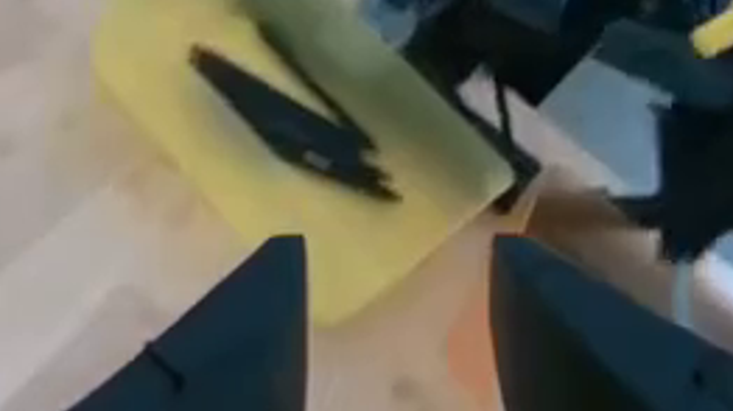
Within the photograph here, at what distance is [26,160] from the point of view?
494 mm

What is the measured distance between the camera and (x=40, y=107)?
1.719ft

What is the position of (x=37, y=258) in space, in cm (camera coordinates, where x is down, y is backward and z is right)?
(2.7, -46.1, -16.9)

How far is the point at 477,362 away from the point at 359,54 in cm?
24.3

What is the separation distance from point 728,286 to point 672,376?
0.780m

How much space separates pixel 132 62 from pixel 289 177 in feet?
0.418

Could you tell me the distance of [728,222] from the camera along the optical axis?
0.430 metres

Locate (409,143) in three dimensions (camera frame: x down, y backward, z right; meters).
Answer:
(-0.047, -0.675, 0.031)

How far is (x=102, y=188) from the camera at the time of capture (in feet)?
1.681

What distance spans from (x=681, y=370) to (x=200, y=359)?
0.038 metres

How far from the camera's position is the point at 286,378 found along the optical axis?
0.082 meters

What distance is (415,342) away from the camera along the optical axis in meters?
0.576

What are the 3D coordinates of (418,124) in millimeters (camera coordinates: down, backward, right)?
(-61, -674, 38)

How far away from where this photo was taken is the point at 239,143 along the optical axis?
59.3 cm

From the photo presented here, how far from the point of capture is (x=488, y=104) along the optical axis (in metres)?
0.776

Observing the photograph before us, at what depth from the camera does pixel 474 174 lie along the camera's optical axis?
0.658 meters
